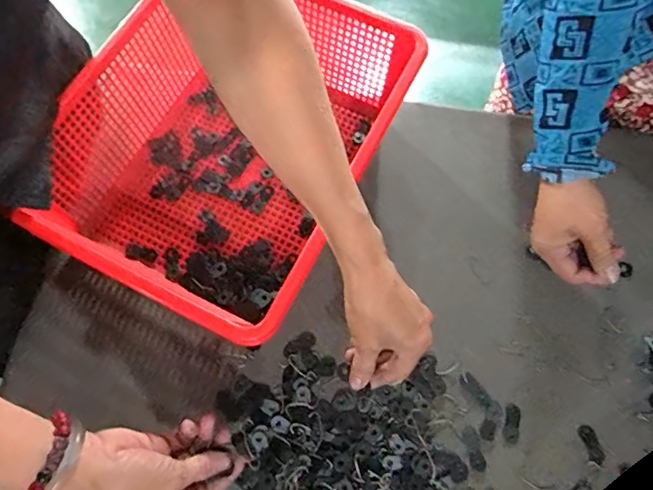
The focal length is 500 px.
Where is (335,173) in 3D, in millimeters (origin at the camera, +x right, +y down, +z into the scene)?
(6, -50, 353)

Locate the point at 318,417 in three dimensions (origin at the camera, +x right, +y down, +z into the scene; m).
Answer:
(-0.008, 0.177, 0.512)

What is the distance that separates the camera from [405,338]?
0.39 m

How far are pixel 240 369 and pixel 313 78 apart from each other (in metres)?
0.33

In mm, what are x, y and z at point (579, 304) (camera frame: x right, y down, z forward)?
(288, 67, 567)

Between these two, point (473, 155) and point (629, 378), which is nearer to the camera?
point (629, 378)

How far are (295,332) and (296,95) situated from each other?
299 mm

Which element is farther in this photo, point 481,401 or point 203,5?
point 481,401

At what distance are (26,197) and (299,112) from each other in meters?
0.27

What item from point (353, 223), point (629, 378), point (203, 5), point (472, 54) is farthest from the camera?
point (472, 54)

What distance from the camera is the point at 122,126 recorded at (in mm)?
646

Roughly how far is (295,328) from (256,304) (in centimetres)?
5.2

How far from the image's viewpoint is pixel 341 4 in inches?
21.83

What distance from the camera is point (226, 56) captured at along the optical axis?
31.9cm

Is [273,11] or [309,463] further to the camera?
[309,463]

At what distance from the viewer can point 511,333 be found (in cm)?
55.6

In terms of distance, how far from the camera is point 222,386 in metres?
0.53

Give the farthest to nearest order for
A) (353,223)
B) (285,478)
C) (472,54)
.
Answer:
(472,54), (285,478), (353,223)

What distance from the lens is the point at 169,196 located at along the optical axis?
23.73 inches

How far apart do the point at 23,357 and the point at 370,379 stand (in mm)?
368

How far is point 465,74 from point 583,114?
1102 mm

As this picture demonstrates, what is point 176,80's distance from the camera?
65.6 centimetres

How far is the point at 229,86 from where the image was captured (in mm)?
334
